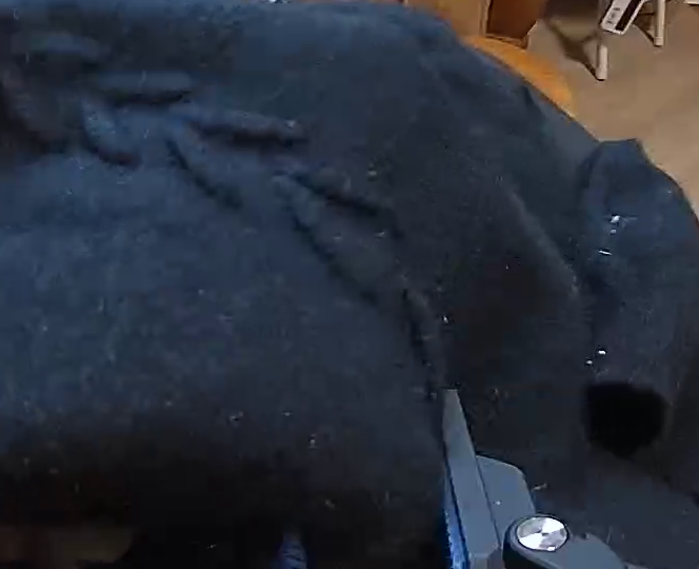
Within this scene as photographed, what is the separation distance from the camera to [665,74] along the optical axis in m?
1.469

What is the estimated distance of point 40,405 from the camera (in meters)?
0.063

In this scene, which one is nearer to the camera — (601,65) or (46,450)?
(46,450)

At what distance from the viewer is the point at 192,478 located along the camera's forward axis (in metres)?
0.068

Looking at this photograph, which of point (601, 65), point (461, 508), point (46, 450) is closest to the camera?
point (46, 450)

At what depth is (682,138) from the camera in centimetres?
132.7

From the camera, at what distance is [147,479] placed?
0.216ft

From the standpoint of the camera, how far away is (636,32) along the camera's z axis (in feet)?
5.128

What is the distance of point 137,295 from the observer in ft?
0.242

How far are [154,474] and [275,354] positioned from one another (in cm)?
2.0

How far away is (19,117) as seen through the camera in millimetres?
85

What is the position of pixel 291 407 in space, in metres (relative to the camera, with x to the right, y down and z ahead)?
(-0.007, 0.014, 0.074)

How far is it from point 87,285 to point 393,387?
0.134 ft

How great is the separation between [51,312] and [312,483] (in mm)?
36

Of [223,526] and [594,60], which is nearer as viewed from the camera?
[223,526]

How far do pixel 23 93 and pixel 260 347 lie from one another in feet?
0.178

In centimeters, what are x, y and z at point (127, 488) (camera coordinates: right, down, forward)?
(-2.4, 2.3, 6.5)

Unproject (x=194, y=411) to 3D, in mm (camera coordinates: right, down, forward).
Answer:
(-17, 14, 68)

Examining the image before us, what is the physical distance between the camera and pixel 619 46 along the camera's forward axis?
4.926 feet

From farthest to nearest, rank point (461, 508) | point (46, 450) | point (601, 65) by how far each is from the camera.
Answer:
point (601, 65)
point (461, 508)
point (46, 450)
